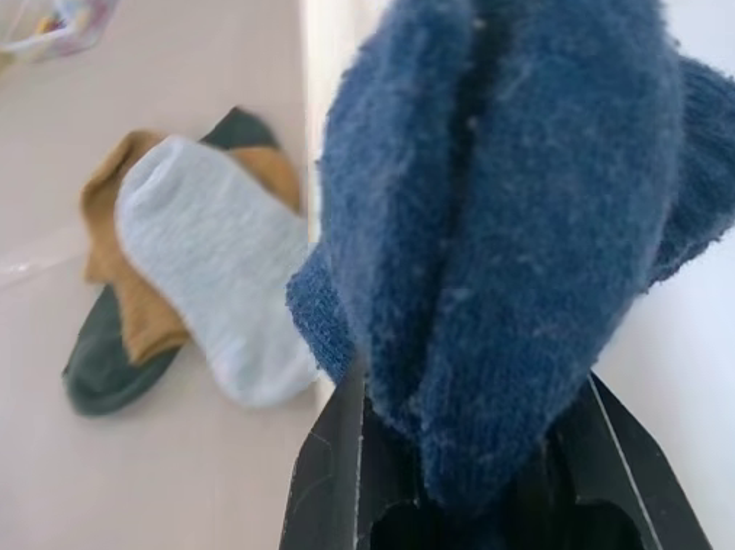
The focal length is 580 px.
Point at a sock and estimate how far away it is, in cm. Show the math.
Location: (205, 235)
Edge pixels: (174, 307), (298, 218)
Size in pixels = √((298 - 174)² + (307 - 218)²) = 153 px
Actual size ≈ 8.2 cm
Depth = focal length · actual size / size in pixels = 580 · 8.2 / 153 = 31.1 cm
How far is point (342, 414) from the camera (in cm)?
6.9
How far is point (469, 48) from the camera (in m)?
0.060
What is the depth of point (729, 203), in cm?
7.3
